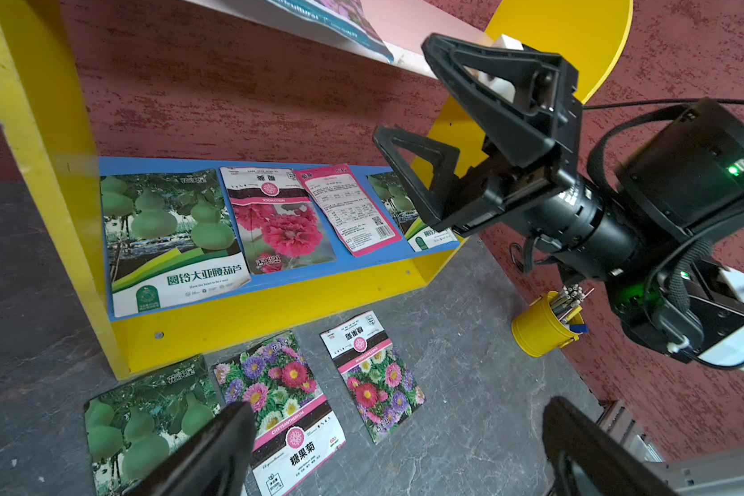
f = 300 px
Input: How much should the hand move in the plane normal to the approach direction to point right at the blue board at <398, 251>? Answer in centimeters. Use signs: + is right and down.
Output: 0.3, 14.1
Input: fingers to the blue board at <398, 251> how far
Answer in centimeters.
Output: 38.9
